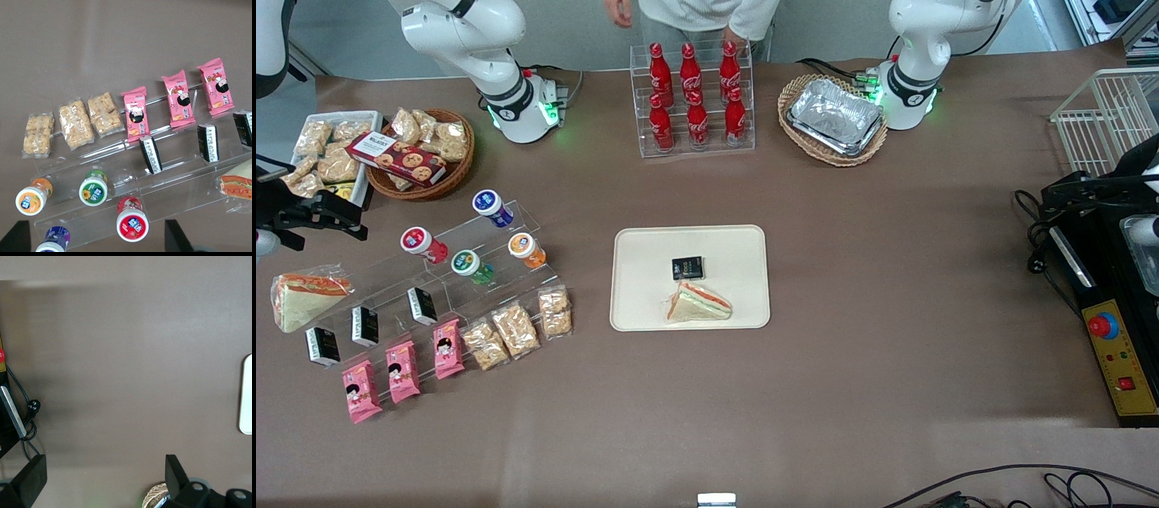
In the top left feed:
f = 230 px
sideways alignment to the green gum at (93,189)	3.2cm left
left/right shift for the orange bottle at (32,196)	15.0cm left
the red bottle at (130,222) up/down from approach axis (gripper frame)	11.0cm down
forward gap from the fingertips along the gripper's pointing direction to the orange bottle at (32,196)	27.9cm
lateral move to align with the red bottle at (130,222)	3.7cm right
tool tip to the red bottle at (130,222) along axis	22.0cm
